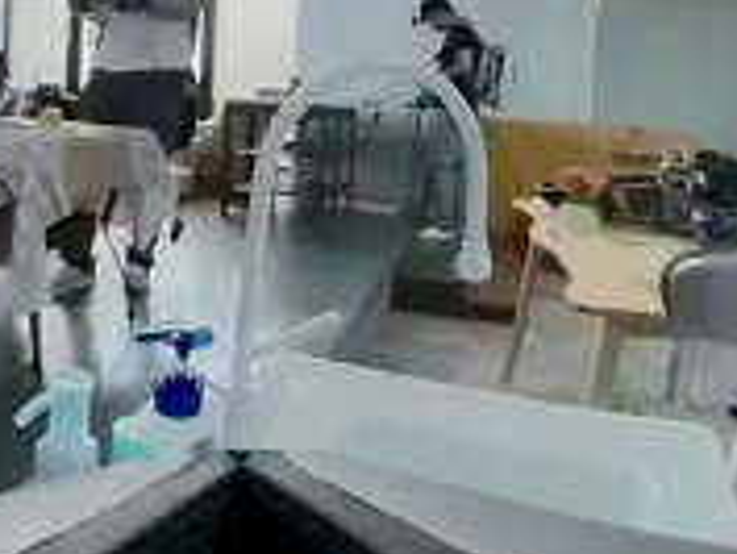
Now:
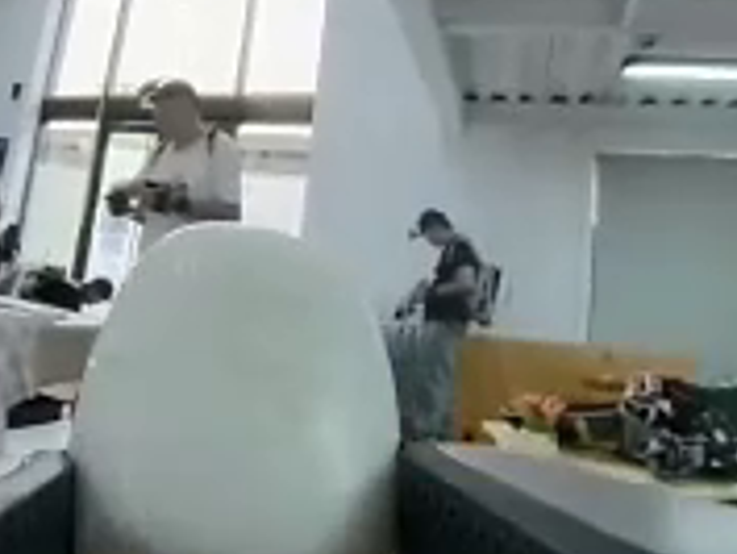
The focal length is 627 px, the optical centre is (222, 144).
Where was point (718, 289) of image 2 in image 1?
[716, 72]
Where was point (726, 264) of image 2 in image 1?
[729, 46]
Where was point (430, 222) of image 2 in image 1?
[433, 7]
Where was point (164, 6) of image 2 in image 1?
out of view
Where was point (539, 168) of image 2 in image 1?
out of view
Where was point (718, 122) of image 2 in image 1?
out of view
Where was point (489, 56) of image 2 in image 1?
out of view
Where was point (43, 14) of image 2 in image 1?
out of view
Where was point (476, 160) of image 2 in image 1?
out of view
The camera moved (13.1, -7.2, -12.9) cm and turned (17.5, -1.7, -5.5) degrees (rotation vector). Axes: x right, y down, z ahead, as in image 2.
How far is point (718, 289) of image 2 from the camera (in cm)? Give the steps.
In image 1: (716, 72)
Lens distortion: too large to triangulate
Depth by eye ~ 389.0 cm
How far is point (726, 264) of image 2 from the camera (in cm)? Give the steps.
In image 1: (729, 46)
Lens distortion: too large to triangulate
Depth by eye ~ 390.6 cm
